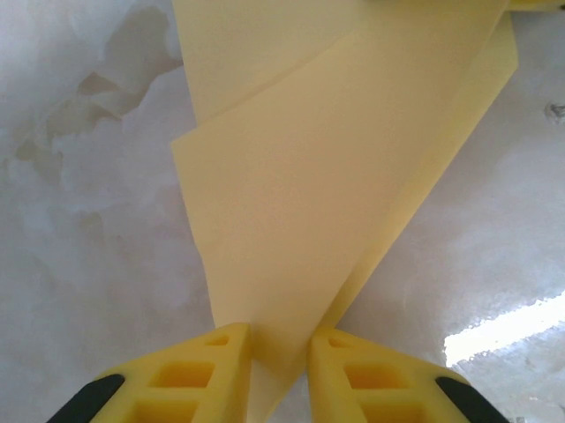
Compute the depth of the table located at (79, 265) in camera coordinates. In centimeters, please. Close to 12.4 centimeters.
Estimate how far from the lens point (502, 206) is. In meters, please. 0.094 meters, roughly.
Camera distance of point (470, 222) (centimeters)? I'd estimate 9.6 centimeters.
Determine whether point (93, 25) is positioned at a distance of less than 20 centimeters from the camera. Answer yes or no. yes
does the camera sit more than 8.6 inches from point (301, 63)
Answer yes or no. no
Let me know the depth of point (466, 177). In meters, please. About 0.095 meters.
